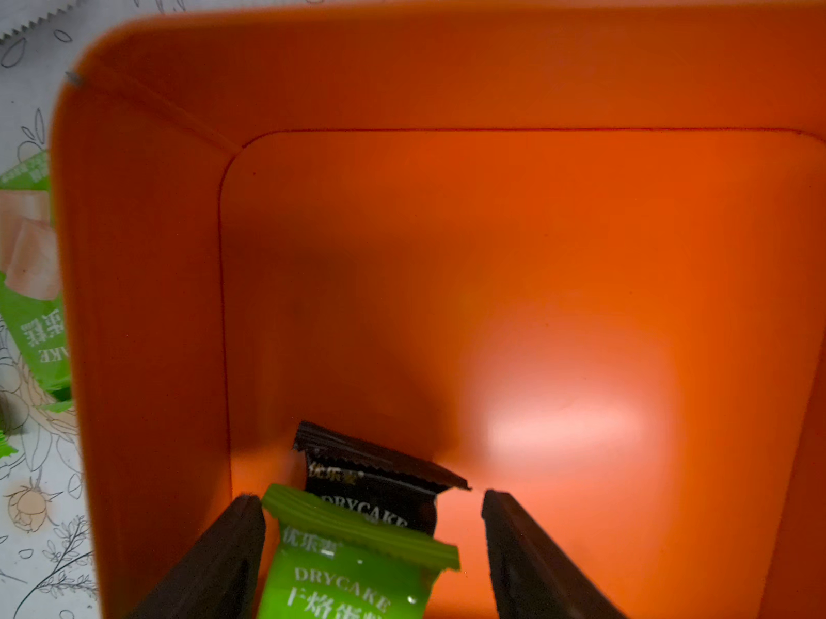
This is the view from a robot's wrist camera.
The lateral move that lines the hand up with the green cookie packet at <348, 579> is 0.4 centimetres to the left.
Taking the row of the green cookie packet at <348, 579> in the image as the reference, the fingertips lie above it.
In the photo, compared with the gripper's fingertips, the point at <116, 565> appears lower.
